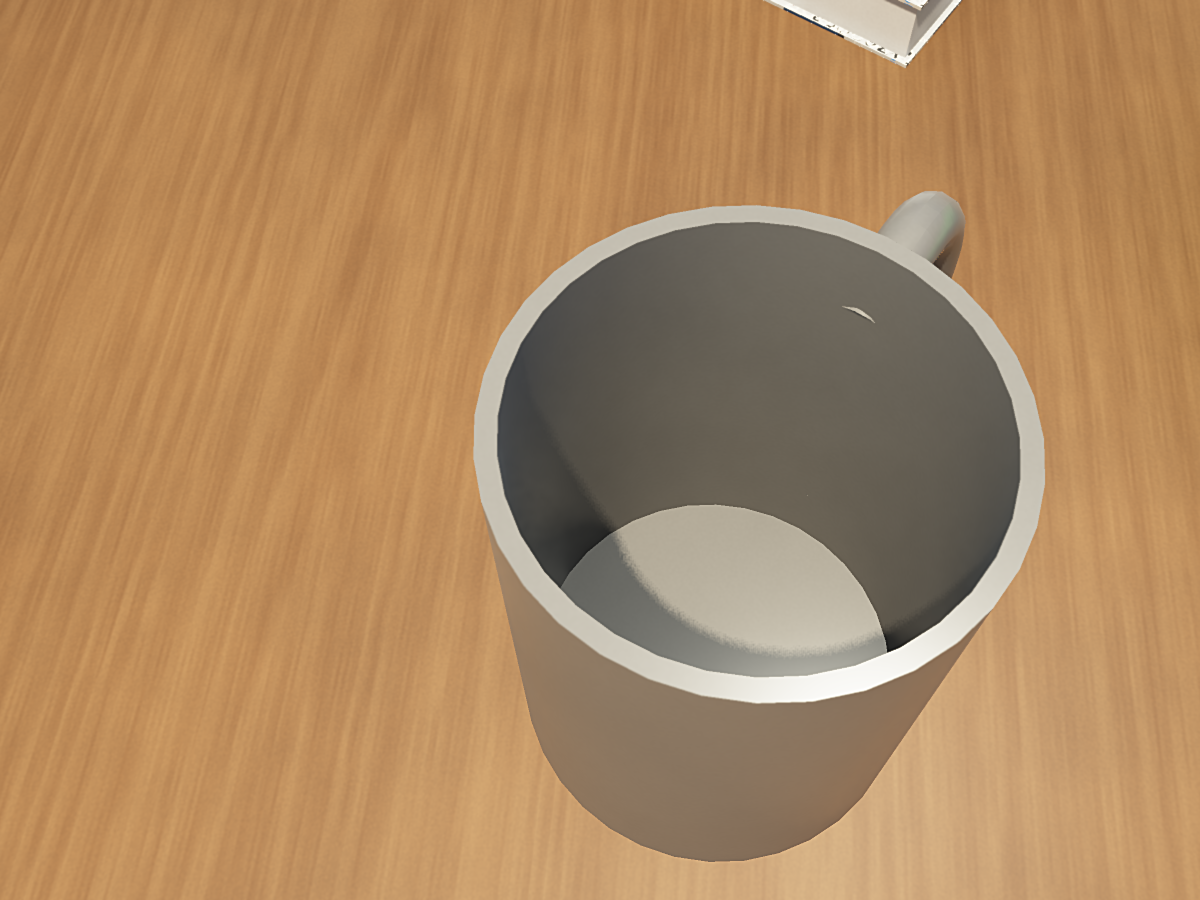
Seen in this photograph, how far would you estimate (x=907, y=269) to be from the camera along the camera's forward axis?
6.80 inches

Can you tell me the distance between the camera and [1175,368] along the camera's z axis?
27.4 centimetres

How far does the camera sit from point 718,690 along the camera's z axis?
144 millimetres

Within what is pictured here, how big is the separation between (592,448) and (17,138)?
190mm

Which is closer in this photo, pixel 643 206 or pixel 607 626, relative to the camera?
pixel 607 626

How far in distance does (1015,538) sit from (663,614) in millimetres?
102

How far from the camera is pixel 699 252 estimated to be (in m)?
0.182

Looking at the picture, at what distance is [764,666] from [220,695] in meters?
0.105

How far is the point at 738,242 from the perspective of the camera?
18.1 cm

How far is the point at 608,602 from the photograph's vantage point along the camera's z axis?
0.246 m

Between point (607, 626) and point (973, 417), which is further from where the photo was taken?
point (607, 626)

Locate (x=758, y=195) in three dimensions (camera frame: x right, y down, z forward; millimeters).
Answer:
(38, -61, 300)

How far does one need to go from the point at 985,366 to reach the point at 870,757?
0.060 m

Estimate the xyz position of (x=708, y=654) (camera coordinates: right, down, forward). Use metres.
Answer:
(0.021, 0.039, 0.241)

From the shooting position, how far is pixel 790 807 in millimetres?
193

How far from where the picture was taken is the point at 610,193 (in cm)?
30.1

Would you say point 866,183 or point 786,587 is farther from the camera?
point 866,183
